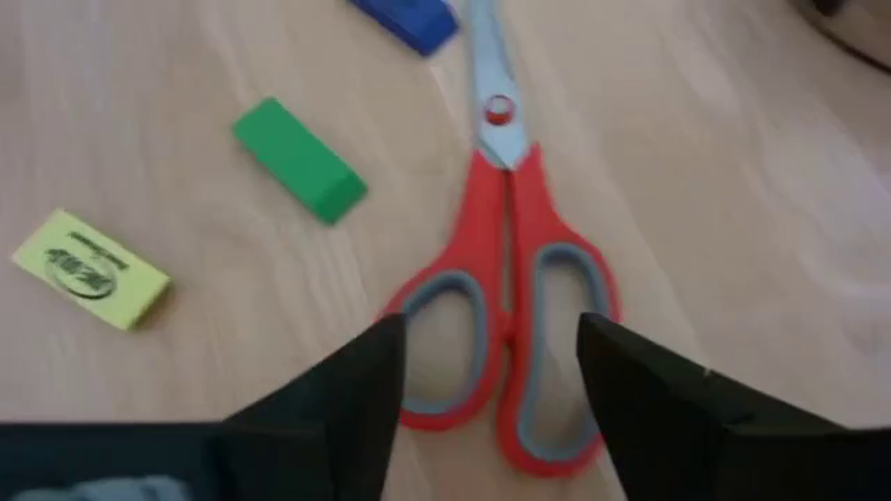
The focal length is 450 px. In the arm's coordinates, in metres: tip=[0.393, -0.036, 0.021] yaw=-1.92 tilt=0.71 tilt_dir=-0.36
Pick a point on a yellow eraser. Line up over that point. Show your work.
Yellow eraser: pixel (70, 255)
Spot straight below the gripper: (484, 342)
Gap right in the picture: about -0.124 m
Gap up in the picture: about 0.024 m
Picture right, in the arm's axes = (cos(yaw), sin(yaw)) = (cos(-1.92), sin(-1.92)) = (-0.342, -0.940)
Picture up, in the arm's axes = (-sin(yaw), cos(yaw)) = (0.940, -0.342)
Move = gap right * picture right + gap up * picture up = -0.124 * (-0.342, -0.940) + 0.024 * (0.940, -0.342) = (0.065, 0.108) m
Target = tip + move = (0.393, -0.036) + (0.065, 0.108) = (0.458, 0.072) m
Length of the move = sqrt(0.065^2 + 0.108^2) = 0.126 m
Lined up before moving (within 0.02 m)? 0.126 >= 0.02, so no
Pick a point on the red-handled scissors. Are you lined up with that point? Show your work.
Red-handled scissors: pixel (506, 174)
Spot straight below the gripper: (484, 342)
Gap right in the picture: about 0.009 m
Gap up in the picture: about 0.057 m
Picture right, in the arm's axes = (cos(yaw), sin(yaw)) = (cos(-1.92), sin(-1.92)) = (-0.342, -0.940)
Picture up, in the arm's axes = (-sin(yaw), cos(yaw)) = (0.940, -0.342)
Move = gap right * picture right + gap up * picture up = 0.009 * (-0.342, -0.940) + 0.057 * (0.940, -0.342) = (0.051, -0.028) m
Target = tip + move = (0.393, -0.036) + (0.051, -0.028) = (0.444, -0.064) m
Length of the move = sqrt(0.051^2 + (-0.028)^2) = 0.058 m
Lined up (within 0.02 m)? 0.058 >= 0.02, so no
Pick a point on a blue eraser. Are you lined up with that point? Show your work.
Blue eraser: pixel (428, 22)
Spot straight below the gripper: (484, 342)
Gap right in the picture: about -0.018 m
Gap up in the picture: about 0.119 m
Picture right, in the arm's axes = (cos(yaw), sin(yaw)) = (cos(-1.92), sin(-1.92)) = (-0.342, -0.940)
Picture up, in the arm's axes = (-sin(yaw), cos(yaw)) = (0.940, -0.342)
Move = gap right * picture right + gap up * picture up = -0.018 * (-0.342, -0.940) + 0.119 * (0.940, -0.342) = (0.118, -0.024) m
Target = tip + move = (0.393, -0.036) + (0.118, -0.024) = (0.511, -0.060) m
Length of the move = sqrt(0.118^2 + (-0.024)^2) = 0.120 m
Lined up (within 0.02 m)? 0.120 >= 0.02, so no
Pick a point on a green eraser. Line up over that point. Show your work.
Green eraser: pixel (316, 176)
Spot straight below the gripper: (484, 342)
Gap right in the picture: about -0.054 m
Gap up in the picture: about 0.054 m
Picture right, in the arm's axes = (cos(yaw), sin(yaw)) = (cos(-1.92), sin(-1.92)) = (-0.342, -0.940)
Picture up, in the arm's axes = (-sin(yaw), cos(yaw)) = (0.940, -0.342)
Move = gap right * picture right + gap up * picture up = -0.054 * (-0.342, -0.940) + 0.054 * (0.940, -0.342) = (0.069, 0.032) m
Target = tip + move = (0.393, -0.036) + (0.069, 0.032) = (0.462, -0.004) m
Length of the move = sqrt(0.069^2 + 0.032^2) = 0.076 m
Lined up before moving (within 0.02 m)? 0.076 >= 0.02, so no
